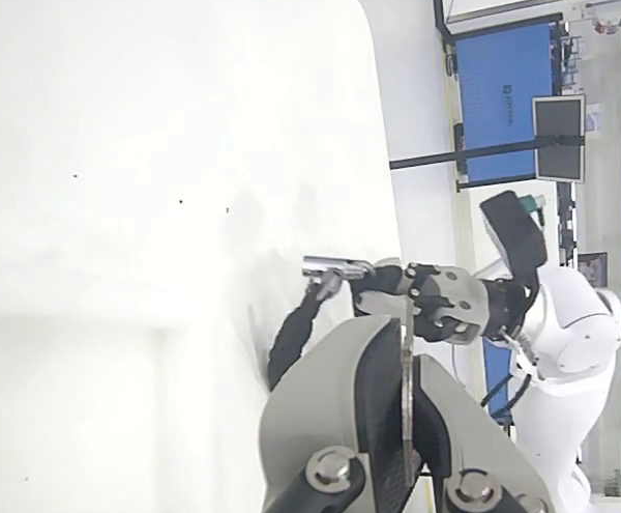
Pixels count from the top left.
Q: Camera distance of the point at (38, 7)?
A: ~30.9 centimeters
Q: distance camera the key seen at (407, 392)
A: ~11.4 centimeters
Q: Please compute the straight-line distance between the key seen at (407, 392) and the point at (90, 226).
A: ~24.6 centimeters
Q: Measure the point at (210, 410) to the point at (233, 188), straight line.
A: ~18.5 centimeters
